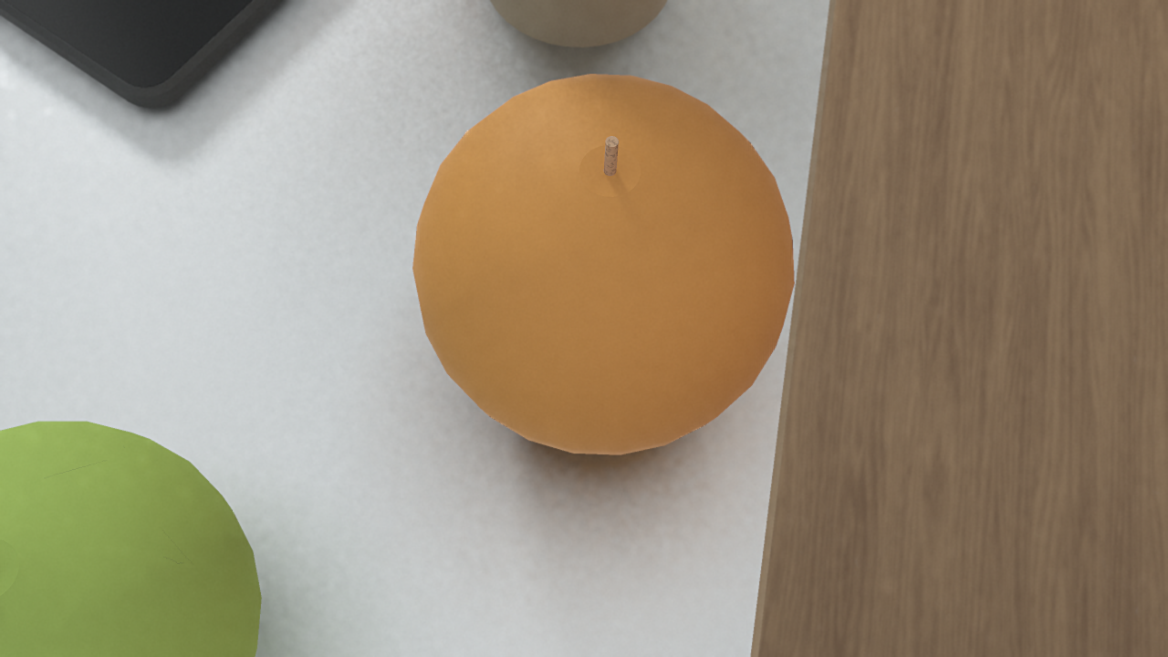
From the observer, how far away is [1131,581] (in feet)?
3.63

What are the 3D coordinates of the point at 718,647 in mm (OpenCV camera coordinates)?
(30, 72, 297)

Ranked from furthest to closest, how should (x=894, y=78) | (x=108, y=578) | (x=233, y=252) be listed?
(x=894, y=78) → (x=233, y=252) → (x=108, y=578)

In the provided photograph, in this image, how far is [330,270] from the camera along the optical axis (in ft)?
1.10

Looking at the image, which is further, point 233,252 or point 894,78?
point 894,78

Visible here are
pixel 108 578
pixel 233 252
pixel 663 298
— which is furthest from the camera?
pixel 233 252

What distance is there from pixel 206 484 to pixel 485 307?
6.7 cm

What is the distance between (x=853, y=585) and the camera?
110.0 cm

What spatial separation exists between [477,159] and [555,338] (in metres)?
0.04

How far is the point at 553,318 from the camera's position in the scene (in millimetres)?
257

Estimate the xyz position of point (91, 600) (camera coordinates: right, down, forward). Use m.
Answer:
(-0.086, 0.047, 0.229)

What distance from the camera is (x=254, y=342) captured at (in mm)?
328

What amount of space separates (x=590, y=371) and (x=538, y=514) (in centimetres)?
6.2

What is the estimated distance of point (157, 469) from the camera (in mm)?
252

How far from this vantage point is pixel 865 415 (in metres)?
1.17

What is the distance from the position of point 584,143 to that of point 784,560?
89.2 cm

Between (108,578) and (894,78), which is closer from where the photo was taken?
(108,578)

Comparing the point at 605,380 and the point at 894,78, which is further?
the point at 894,78

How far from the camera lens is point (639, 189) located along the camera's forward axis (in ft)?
0.85

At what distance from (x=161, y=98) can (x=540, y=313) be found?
0.15 m

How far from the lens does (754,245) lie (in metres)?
0.27

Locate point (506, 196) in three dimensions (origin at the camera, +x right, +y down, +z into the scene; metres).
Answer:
(-0.015, -0.026, 0.261)

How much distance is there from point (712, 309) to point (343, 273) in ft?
0.38
